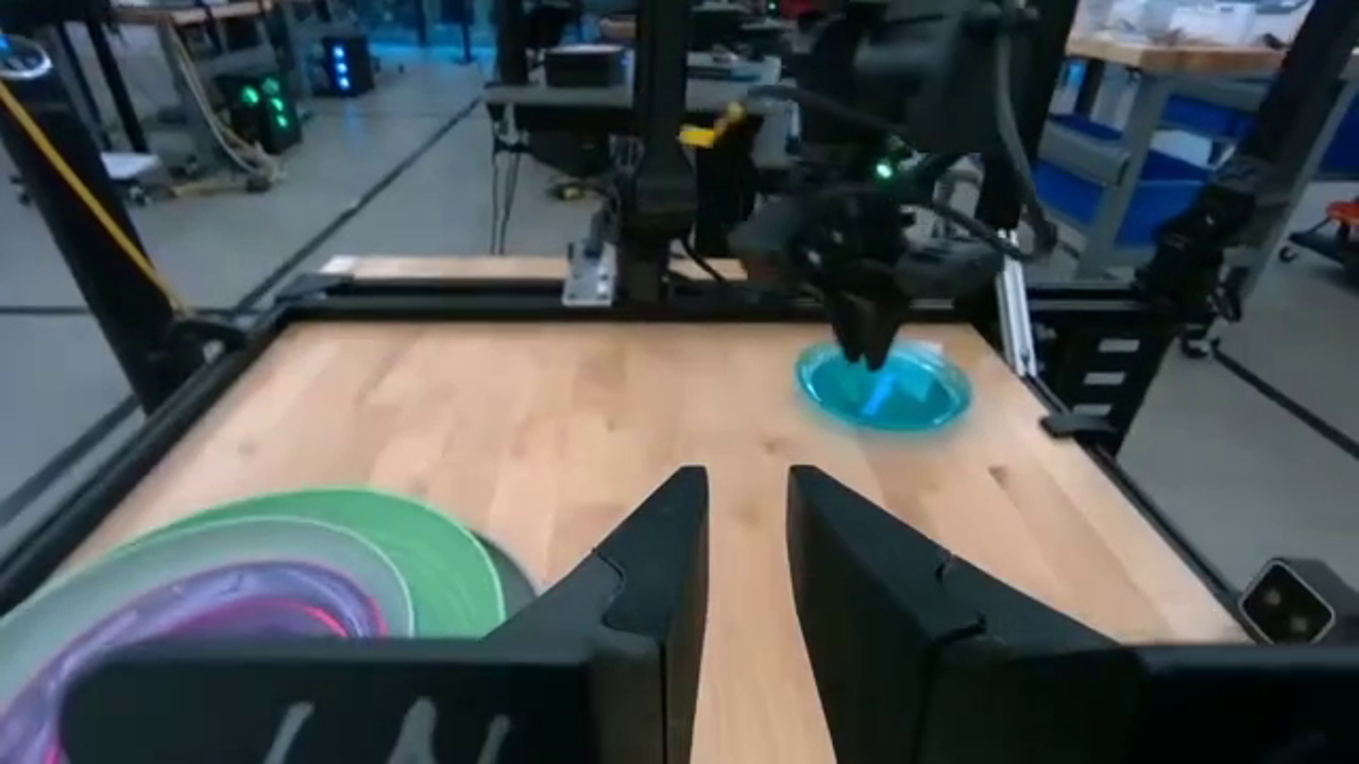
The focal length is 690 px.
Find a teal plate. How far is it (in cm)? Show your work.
Position in the image: (907, 395)
Endpoints: (801, 388), (969, 388)
Size in the image = 969 − 801 = 168 px
Actual size ≈ 15.4 cm
Depth = focal length × actual size / size in the image = 690 × 15.4 / 168 = 63.2 cm
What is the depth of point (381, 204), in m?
3.615
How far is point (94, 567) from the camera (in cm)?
34.9
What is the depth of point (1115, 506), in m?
0.498
